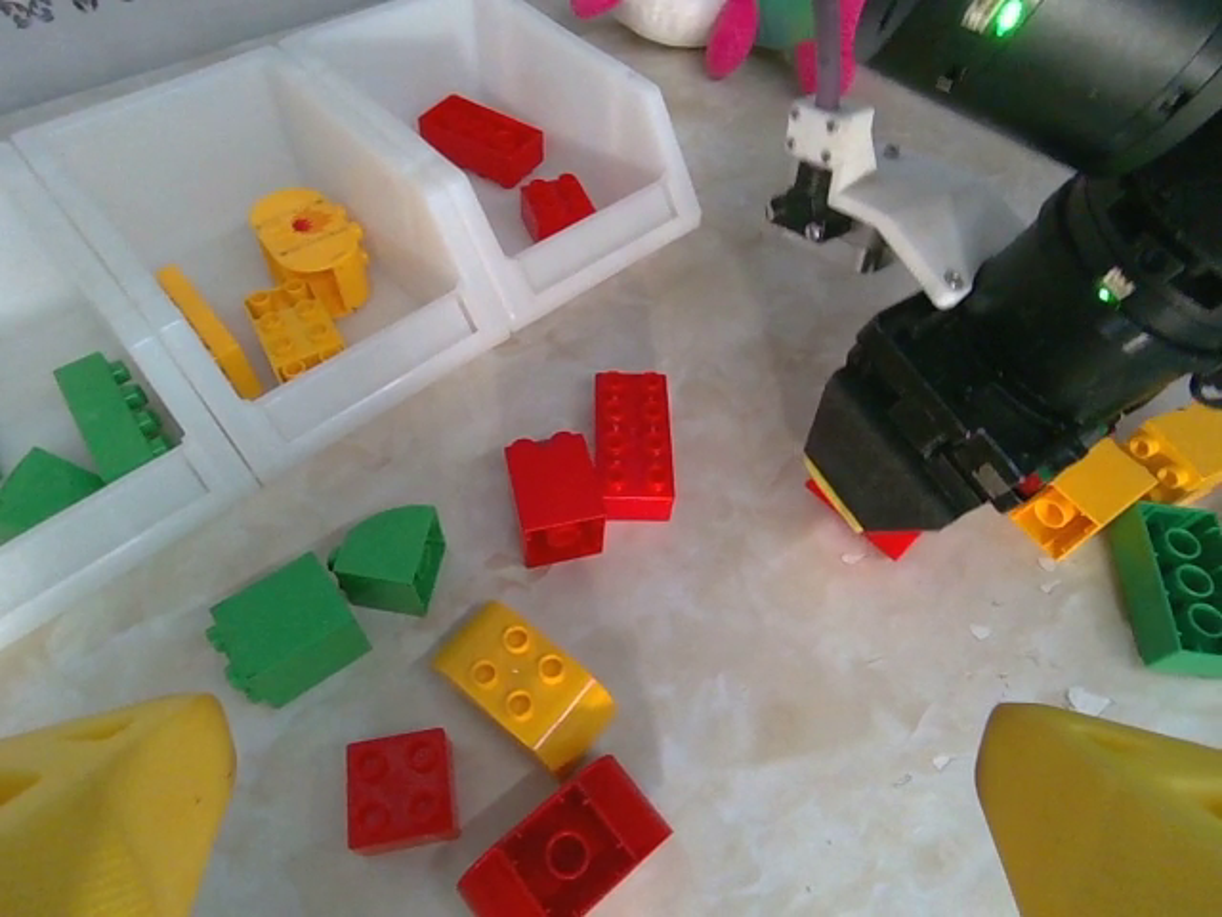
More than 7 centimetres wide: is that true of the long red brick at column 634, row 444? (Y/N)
N
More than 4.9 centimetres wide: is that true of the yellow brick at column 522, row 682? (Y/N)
N
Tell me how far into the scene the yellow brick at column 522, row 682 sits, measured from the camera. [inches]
about 10.0 inches
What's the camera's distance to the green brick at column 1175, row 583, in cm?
about 28.1 centimetres
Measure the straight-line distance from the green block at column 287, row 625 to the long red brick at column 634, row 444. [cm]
about 14.6 centimetres
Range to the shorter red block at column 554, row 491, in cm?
about 28.2 centimetres
